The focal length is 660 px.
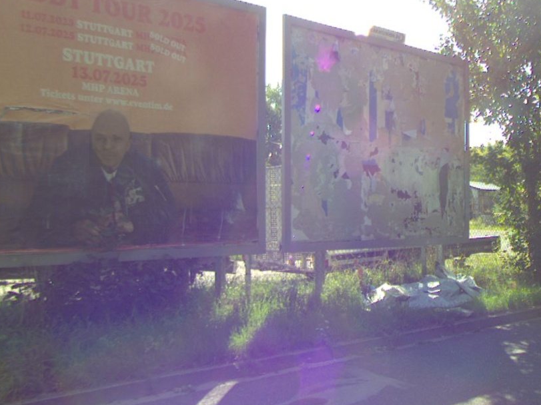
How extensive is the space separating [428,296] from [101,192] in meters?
4.36

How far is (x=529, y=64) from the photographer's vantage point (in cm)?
1054

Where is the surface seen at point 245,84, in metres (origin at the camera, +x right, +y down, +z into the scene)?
(-0.28, -1.28, 7.49)

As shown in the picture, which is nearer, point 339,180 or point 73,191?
point 73,191

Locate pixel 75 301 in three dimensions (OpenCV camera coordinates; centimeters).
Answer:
(-183, 90, 630)

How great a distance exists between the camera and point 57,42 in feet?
20.3

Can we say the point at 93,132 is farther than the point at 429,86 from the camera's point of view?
No

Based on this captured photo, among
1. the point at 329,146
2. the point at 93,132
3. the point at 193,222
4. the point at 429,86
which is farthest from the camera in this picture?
the point at 429,86

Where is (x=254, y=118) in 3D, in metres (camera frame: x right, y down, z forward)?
(-0.18, -0.92, 7.58)

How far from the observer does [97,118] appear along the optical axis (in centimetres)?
642

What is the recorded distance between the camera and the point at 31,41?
238 inches

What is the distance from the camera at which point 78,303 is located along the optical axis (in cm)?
636

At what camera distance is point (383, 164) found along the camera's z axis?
9.00 meters

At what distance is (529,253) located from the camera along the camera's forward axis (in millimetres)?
11083

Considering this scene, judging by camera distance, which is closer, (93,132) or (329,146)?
(93,132)

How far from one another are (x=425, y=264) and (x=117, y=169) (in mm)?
4958

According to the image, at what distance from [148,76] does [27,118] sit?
1308 mm

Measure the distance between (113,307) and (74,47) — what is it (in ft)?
7.86

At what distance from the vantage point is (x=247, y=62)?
7.52 metres

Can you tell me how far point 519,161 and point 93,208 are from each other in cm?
813

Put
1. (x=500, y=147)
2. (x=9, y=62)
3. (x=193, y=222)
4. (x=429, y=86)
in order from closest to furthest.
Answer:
1. (x=9, y=62)
2. (x=193, y=222)
3. (x=429, y=86)
4. (x=500, y=147)

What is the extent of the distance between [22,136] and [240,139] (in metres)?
2.39

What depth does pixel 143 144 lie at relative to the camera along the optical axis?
6728mm
